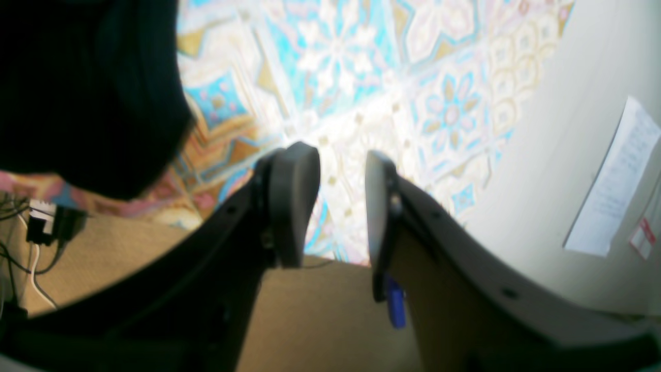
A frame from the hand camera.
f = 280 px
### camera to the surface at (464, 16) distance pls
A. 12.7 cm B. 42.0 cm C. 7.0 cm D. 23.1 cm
D. 23.1 cm

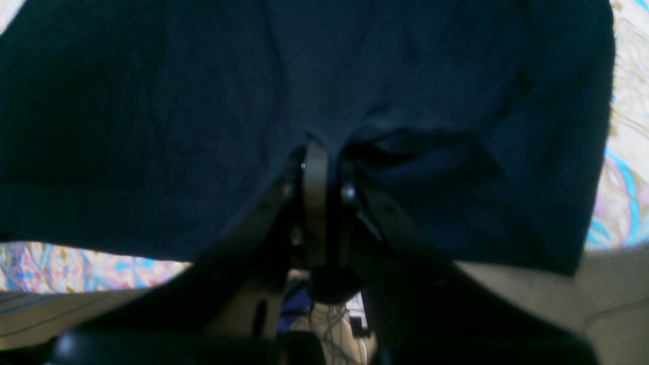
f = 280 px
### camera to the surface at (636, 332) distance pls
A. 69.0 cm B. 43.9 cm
A. 69.0 cm

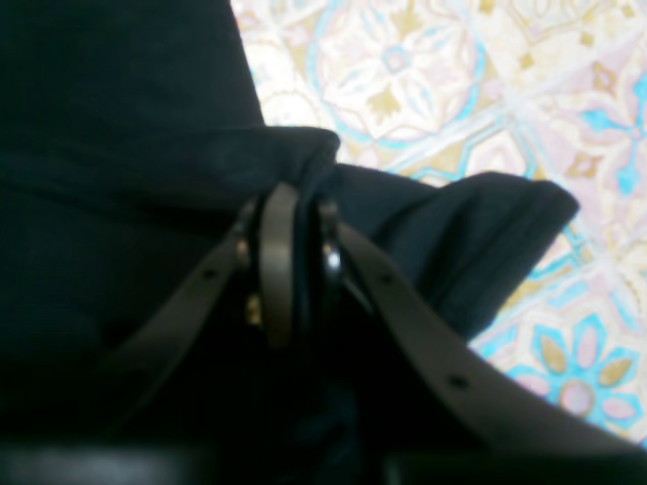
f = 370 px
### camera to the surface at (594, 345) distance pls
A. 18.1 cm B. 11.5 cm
A. 18.1 cm

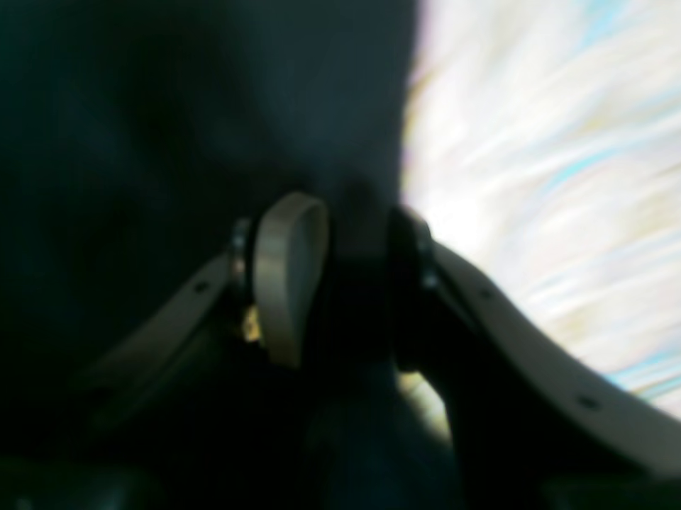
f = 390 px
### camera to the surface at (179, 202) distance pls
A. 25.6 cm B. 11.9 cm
B. 11.9 cm

